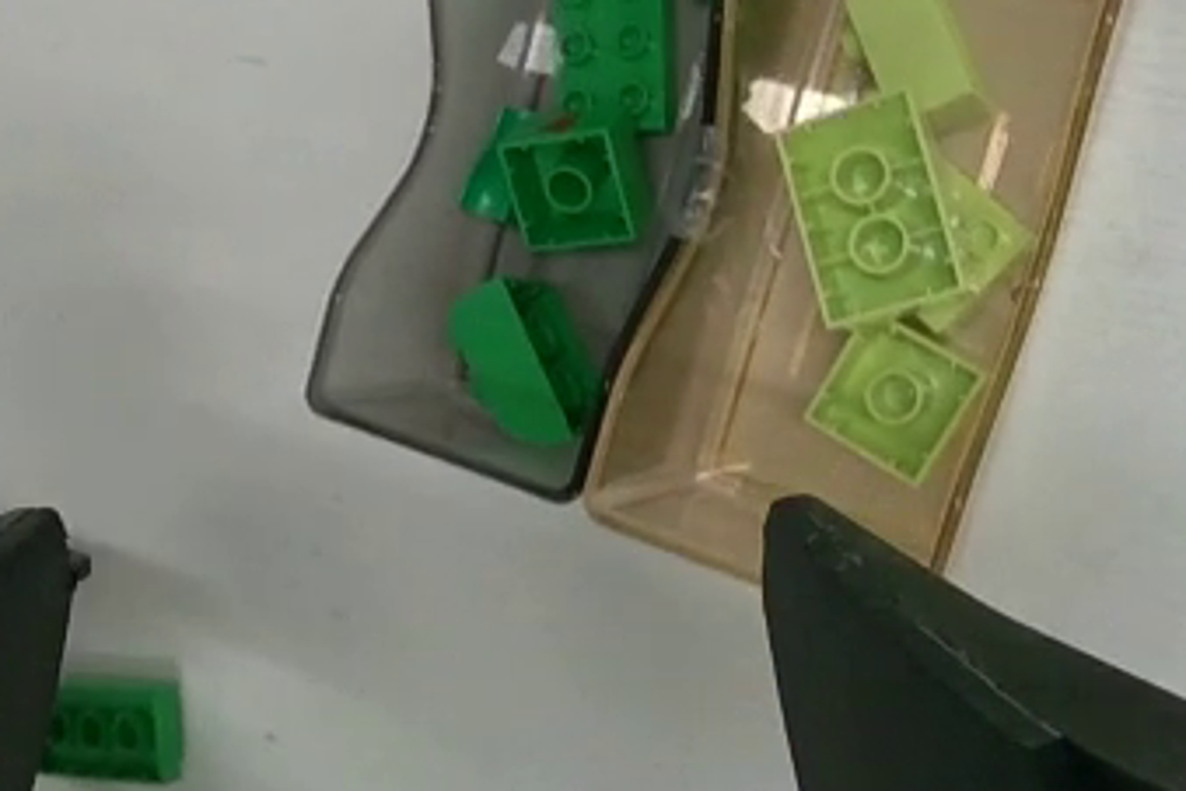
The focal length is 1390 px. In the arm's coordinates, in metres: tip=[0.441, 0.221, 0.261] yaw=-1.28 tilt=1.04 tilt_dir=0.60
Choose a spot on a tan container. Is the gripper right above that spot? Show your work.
Tan container: pixel (1068, 134)
Going straight down, the gripper lands at: (865, 493)
Error right in the image: about 0.052 m
Error up in the image: about 0.085 m
Image right, in the arm's axes = (cos(yaw), sin(yaw)) = (cos(-1.28), sin(-1.28)) = (0.287, -0.958)
Image up, in the arm's axes = (-sin(yaw), cos(yaw)) = (0.958, 0.287)
Move = error right * image right + error up * image up = 0.052 * (0.287, -0.958) + 0.085 * (0.958, 0.287) = (0.096, -0.025) m
New position = tip + move = (0.441, 0.221) + (0.096, -0.025) = (0.537, 0.196) m
Distance to move = sqrt(0.096^2 + (-0.025)^2) = 0.099 m
Lined up (within 0.02 m)? 0.099 >= 0.02, so no
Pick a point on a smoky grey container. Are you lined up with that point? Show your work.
Smoky grey container: pixel (421, 204)
Going straight down, the gripper lands at: (865, 493)
Error right in the image: about -0.106 m
Error up in the image: about 0.078 m
Image right, in the arm's axes = (cos(yaw), sin(yaw)) = (cos(-1.28), sin(-1.28)) = (0.287, -0.958)
Image up, in the arm's axes = (-sin(yaw), cos(yaw)) = (0.958, 0.287)
Move = error right * image right + error up * image up = -0.106 * (0.287, -0.958) + 0.078 * (0.958, 0.287) = (0.044, 0.124) m
New position = tip + move = (0.441, 0.221) + (0.044, 0.124) = (0.485, 0.345) m
Distance to move = sqrt(0.044^2 + 0.124^2) = 0.132 m
Lined up (within 0.02 m)? 0.132 >= 0.02, so no
